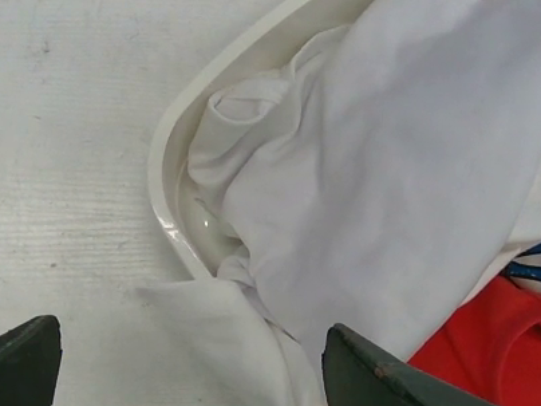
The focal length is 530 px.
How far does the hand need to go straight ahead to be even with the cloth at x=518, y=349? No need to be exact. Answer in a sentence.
The axial distance from the jaws to the cloth at x=518, y=349 is 2 inches.
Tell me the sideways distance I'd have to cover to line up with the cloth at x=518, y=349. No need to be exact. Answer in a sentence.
The side offset from the fingertips to the cloth at x=518, y=349 works out to 6 inches right.
